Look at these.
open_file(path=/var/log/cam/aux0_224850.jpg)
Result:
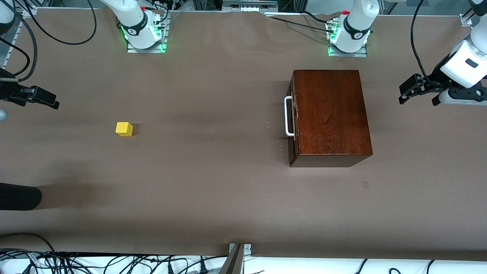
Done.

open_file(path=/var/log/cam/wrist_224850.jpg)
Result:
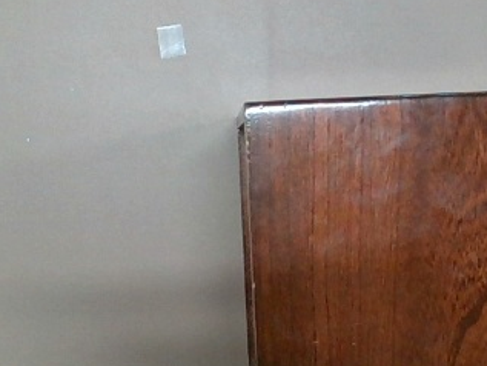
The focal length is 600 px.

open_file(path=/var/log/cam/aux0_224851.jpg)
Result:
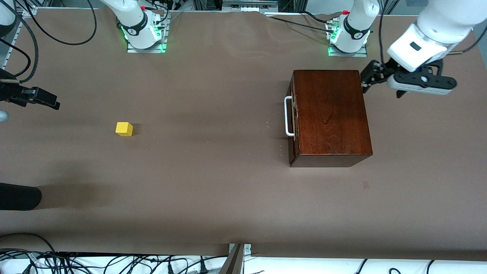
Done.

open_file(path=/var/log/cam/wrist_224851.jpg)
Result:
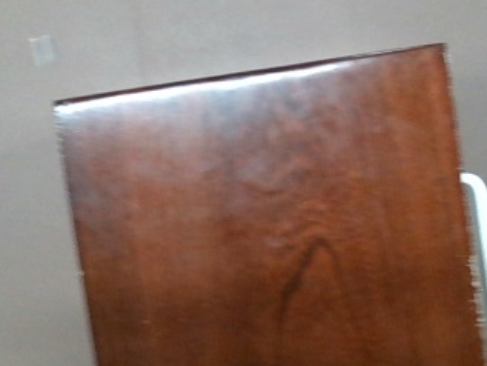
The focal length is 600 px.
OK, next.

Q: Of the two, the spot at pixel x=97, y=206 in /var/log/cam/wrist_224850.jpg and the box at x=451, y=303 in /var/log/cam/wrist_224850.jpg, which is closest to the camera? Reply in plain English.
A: Of the spot at pixel x=97, y=206 in /var/log/cam/wrist_224850.jpg and the box at x=451, y=303 in /var/log/cam/wrist_224850.jpg, the one in front from the camera's view is the box at x=451, y=303 in /var/log/cam/wrist_224850.jpg.
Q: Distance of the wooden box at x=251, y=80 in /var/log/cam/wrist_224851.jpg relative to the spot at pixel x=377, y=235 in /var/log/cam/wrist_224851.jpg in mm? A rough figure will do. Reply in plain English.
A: The real-world distance between the spot at pixel x=377, y=235 in /var/log/cam/wrist_224851.jpg and the wooden box at x=251, y=80 in /var/log/cam/wrist_224851.jpg is approximately 130 millimeters.
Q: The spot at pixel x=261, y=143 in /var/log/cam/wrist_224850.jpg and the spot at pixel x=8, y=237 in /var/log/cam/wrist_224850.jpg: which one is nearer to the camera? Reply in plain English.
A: Comparing the spot at pixel x=261, y=143 in /var/log/cam/wrist_224850.jpg with the spot at pixel x=8, y=237 in /var/log/cam/wrist_224850.jpg, the nearer to the camera is the spot at pixel x=261, y=143 in /var/log/cam/wrist_224850.jpg.
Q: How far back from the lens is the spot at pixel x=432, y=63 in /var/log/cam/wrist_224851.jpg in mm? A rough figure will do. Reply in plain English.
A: The camera's distance to the spot at pixel x=432, y=63 in /var/log/cam/wrist_224851.jpg comes out to 387 millimeters.
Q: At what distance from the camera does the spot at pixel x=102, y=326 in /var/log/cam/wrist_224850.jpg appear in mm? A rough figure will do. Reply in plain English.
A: The spot at pixel x=102, y=326 in /var/log/cam/wrist_224850.jpg sits 577 millimeters from the camera.
